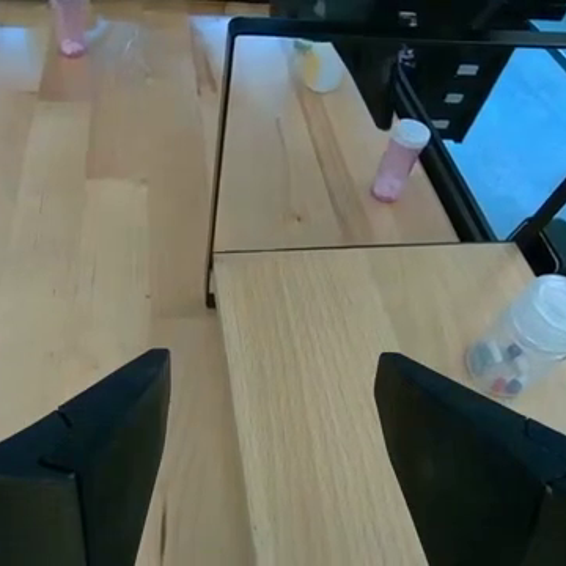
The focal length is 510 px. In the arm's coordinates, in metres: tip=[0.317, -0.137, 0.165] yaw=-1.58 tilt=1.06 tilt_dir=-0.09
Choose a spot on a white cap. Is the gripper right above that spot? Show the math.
White cap: pixel (555, 312)
Where the gripper would land: (207, 562)
Gap right in the picture: about 0.140 m
Gap up in the picture: about 0.077 m
Picture right, in the arm's axes = (cos(yaw), sin(yaw)) = (cos(-1.58), sin(-1.58)) = (-0.009, -1.000)
Picture up, in the arm's axes = (-sin(yaw), cos(yaw)) = (1.000, -0.009)
Move = gap right * picture right + gap up * picture up = 0.140 * (-0.009, -1.000) + 0.077 * (1.000, -0.009) = (0.076, -0.141) m
Goal = tip + move = (0.317, -0.137) + (0.076, -0.141) = (0.393, -0.278) m
Distance to move = sqrt(0.076^2 + (-0.141)^2) = 0.160 m
Lined up (within 0.02 m)? 0.160 >= 0.02, so no
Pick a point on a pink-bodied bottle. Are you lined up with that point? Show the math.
Pink-bodied bottle: pixel (411, 134)
Where the gripper would land: (207, 562)
Gap right in the picture: about 0.133 m
Gap up in the picture: about 0.261 m
Picture right, in the arm's axes = (cos(yaw), sin(yaw)) = (cos(-1.58), sin(-1.58)) = (-0.009, -1.000)
Picture up, in the arm's axes = (-sin(yaw), cos(yaw)) = (1.000, -0.009)
Move = gap right * picture right + gap up * picture up = 0.133 * (-0.009, -1.000) + 0.261 * (1.000, -0.009) = (0.260, -0.135) m
Goal = tip + move = (0.317, -0.137) + (0.260, -0.135) = (0.577, -0.272) m
Distance to move = sqrt(0.260^2 + (-0.135)^2) = 0.293 m
Lined up (within 0.02 m)? 0.293 >= 0.02, so no
